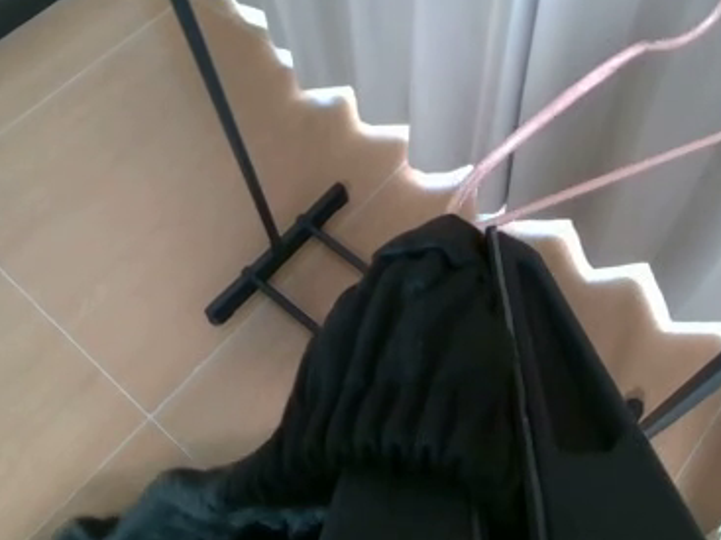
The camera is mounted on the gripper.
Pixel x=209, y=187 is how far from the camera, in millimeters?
1488
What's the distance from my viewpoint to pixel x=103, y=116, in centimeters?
160.7
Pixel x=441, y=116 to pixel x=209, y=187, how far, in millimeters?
568
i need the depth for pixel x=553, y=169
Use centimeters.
113.6
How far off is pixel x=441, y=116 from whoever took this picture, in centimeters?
123.5
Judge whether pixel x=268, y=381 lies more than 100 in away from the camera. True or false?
False
